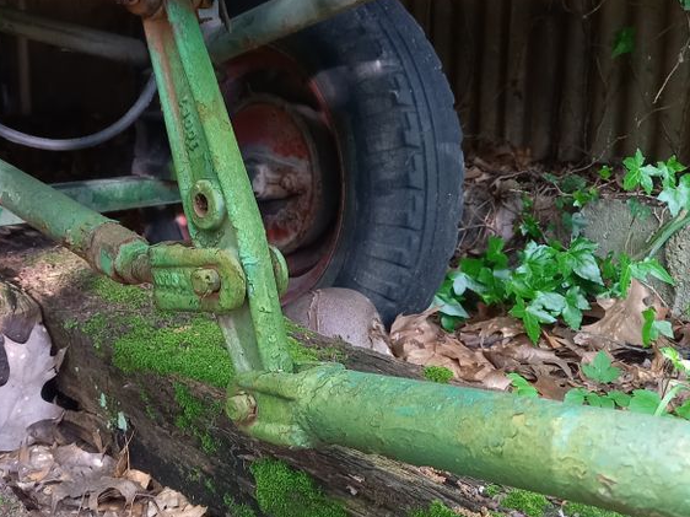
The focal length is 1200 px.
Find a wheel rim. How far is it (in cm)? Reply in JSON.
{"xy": [289, 159], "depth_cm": 182.9}
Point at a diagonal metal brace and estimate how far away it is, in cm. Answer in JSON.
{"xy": [214, 179], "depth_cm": 113.8}
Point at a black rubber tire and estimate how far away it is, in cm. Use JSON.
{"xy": [381, 143], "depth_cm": 170.0}
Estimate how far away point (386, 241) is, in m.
1.72
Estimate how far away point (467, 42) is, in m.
2.38
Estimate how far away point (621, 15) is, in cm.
208.3
